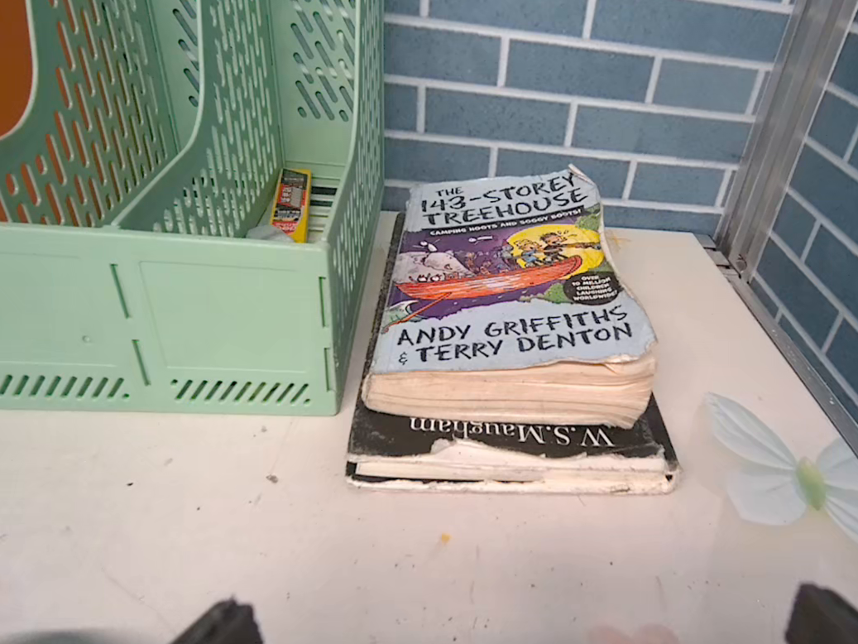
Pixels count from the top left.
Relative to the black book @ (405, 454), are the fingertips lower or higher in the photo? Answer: The fingertips are lower in the photo.
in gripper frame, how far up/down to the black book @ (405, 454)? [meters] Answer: Move the gripper 0.079 m down.
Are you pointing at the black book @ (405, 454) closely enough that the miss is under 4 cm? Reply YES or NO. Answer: NO
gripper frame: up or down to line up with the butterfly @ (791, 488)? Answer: Go down.
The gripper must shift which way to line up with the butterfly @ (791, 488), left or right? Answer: Right, judging by the image.
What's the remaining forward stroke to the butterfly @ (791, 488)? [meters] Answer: Estimated 0.153 m.
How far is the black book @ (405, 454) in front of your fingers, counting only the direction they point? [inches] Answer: It's 5.1 in.
